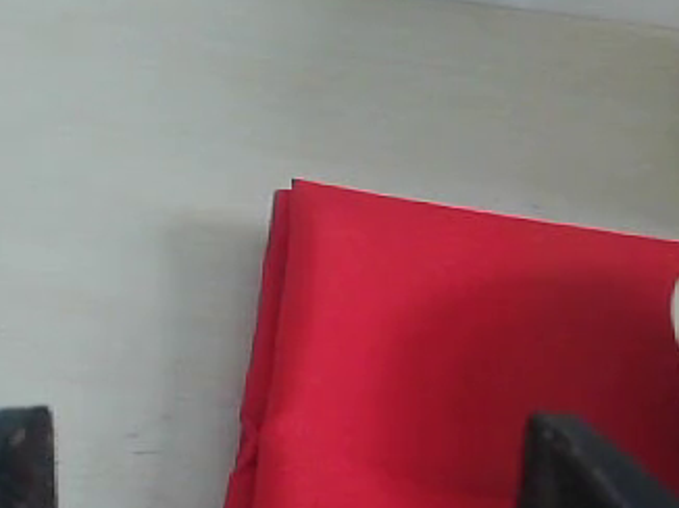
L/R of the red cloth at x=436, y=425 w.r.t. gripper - Right.
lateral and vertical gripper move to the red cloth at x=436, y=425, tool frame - Right by 1.9 in and down by 4.6 in.
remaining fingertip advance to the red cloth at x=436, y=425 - 7.7 in.
